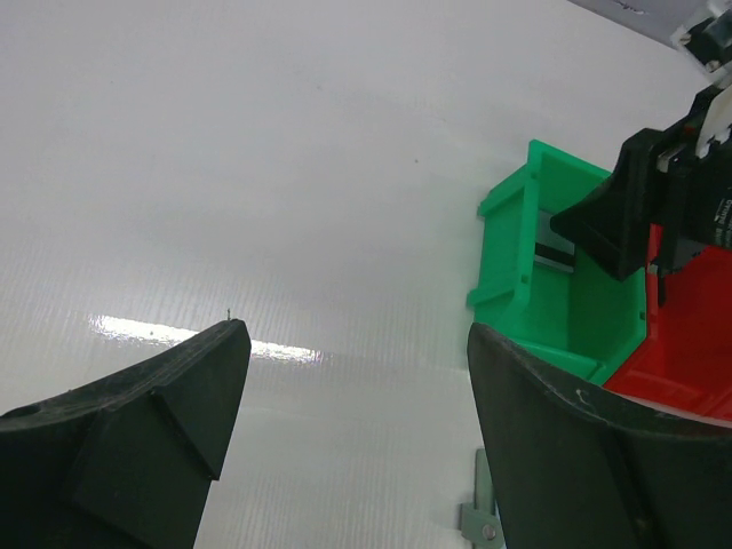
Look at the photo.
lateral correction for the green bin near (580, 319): Right.
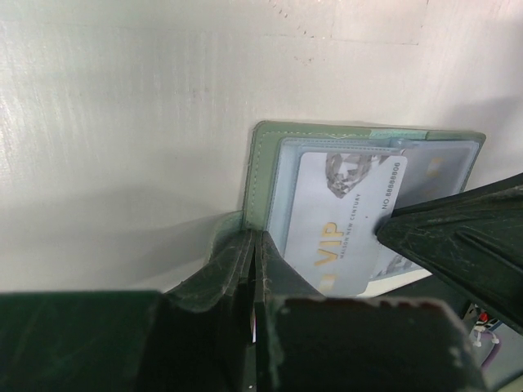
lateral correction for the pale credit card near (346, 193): Right.
